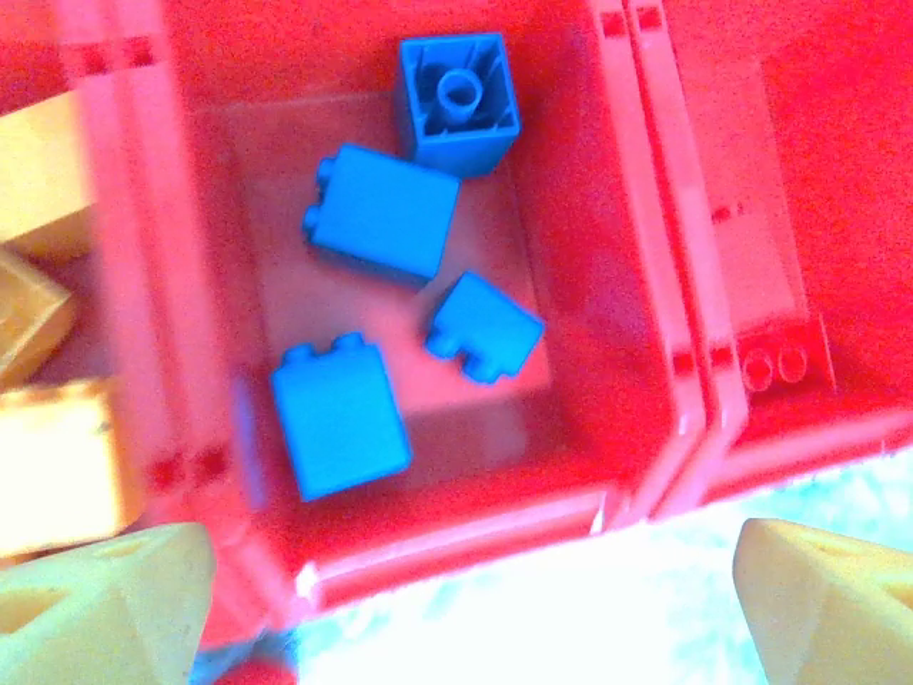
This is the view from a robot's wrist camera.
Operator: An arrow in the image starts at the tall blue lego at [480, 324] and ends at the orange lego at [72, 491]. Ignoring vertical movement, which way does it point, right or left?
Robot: Left.
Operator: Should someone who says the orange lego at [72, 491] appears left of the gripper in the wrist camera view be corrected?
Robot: No.
